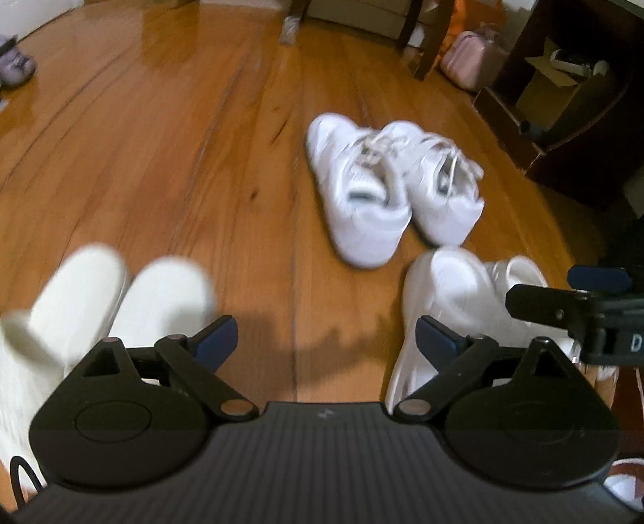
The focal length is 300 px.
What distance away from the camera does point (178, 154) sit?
1.327 ft

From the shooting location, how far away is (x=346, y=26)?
0.99m

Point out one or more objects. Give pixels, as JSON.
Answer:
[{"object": "dark shelf", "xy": [565, 91]}]

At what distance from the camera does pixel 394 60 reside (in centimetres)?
89.5

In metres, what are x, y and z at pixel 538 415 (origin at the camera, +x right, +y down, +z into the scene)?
(0.048, 0.035, 0.048)

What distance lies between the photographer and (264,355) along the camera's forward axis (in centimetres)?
28.7

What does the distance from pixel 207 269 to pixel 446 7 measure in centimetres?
92.2

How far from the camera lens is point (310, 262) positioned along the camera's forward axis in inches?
14.15

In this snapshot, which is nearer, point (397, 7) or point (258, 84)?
point (258, 84)

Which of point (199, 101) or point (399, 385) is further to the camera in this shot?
point (199, 101)

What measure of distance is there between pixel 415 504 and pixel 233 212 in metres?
0.37

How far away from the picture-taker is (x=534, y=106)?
2.165ft

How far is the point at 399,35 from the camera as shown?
95.9 centimetres

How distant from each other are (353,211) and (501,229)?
14.14 inches

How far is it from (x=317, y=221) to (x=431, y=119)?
19.69 inches

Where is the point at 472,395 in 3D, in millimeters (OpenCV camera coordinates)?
(36, 32, 61)

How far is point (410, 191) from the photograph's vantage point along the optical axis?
40.4 cm

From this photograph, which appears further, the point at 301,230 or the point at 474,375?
the point at 301,230
